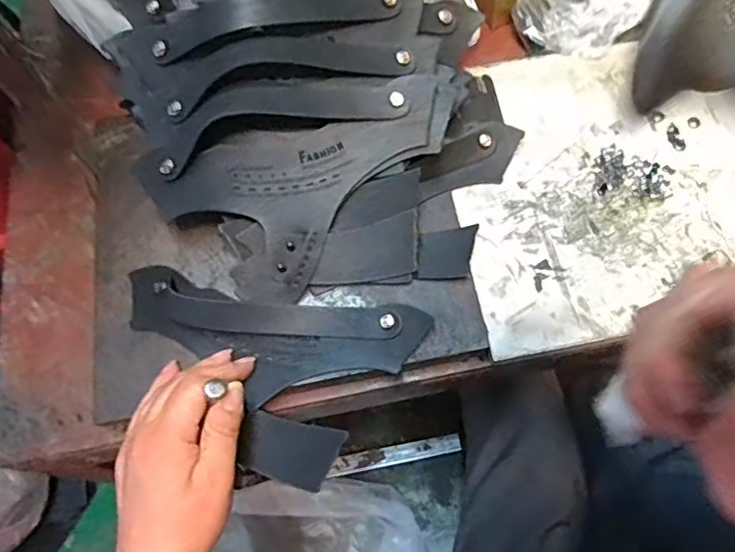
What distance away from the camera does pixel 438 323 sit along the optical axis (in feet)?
1.462

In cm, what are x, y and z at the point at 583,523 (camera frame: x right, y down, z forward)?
(20.1, 22.9, 49.1)

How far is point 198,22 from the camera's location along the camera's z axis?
0.452 metres

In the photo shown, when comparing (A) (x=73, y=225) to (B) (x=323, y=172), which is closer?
(B) (x=323, y=172)

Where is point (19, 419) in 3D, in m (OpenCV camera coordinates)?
(-0.264, 0.113, 0.473)

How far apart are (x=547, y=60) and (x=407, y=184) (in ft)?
0.713

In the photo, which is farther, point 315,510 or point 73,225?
point 315,510

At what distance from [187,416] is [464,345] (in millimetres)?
203

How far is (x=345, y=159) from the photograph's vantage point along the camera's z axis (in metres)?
0.458

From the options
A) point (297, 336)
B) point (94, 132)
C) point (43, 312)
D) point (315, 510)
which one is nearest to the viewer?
point (297, 336)

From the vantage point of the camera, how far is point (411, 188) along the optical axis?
46.6 cm

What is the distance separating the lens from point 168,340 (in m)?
0.461

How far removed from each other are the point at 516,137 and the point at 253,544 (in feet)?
2.209

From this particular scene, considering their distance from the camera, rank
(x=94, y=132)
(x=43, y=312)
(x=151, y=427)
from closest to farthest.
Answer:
1. (x=151, y=427)
2. (x=43, y=312)
3. (x=94, y=132)

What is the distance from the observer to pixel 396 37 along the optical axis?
47.3cm

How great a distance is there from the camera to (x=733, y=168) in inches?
18.89

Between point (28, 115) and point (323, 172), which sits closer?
point (323, 172)

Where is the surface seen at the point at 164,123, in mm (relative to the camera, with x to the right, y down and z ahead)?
(-148, -112, 459)

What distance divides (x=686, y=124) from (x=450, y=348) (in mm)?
309

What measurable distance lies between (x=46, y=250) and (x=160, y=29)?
0.716 ft

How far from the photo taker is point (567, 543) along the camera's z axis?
475 millimetres

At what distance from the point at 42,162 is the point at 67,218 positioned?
65mm

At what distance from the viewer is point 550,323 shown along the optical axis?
441 millimetres
